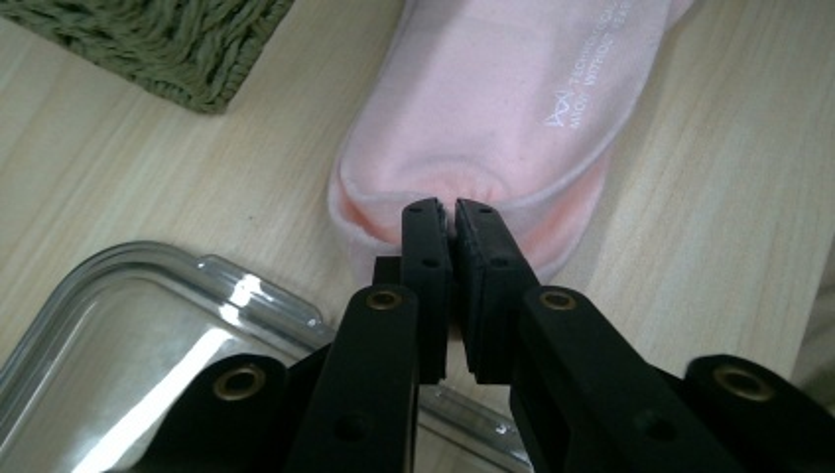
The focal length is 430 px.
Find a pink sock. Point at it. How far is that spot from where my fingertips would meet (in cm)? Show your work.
Where the fingertips would meet: at (455, 244), depth ≈ 11.2 cm
Pink sock: at (499, 105), depth ≈ 11.8 cm
Ahead = object depth - fingertip depth = 11.8 - 11.2 = 0.6 cm
Right of the fingertips ≈ 1.3 cm
Down from the fingertips ≈ -3.8 cm
Distance = √(ahead² + right² + down²) = √(0.6² + 1.3² + (-3.8)²) = 4.1 cm
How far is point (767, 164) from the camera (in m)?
0.133
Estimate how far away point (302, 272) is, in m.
0.132
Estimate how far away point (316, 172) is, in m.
0.138
